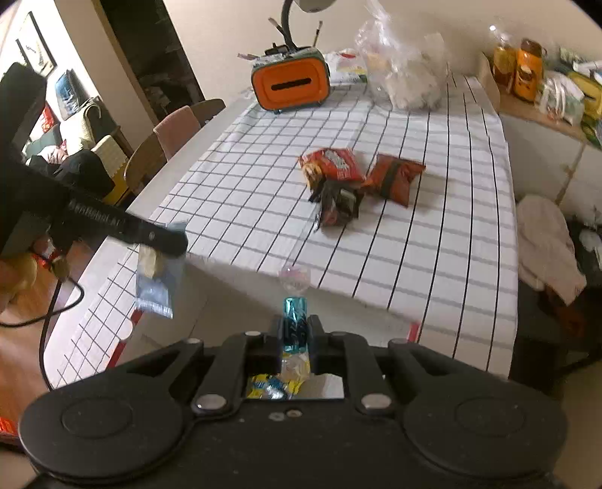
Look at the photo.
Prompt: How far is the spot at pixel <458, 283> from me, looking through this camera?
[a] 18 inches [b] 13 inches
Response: [b] 13 inches

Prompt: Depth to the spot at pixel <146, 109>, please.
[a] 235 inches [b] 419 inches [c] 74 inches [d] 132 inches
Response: [c] 74 inches

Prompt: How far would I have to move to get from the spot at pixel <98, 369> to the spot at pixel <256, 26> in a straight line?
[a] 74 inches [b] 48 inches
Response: [b] 48 inches

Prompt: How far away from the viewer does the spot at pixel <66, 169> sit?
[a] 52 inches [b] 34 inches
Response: [a] 52 inches

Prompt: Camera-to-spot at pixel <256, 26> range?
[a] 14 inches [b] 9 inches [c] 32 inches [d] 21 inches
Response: [c] 32 inches

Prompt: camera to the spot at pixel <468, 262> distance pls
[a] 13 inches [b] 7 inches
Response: [a] 13 inches

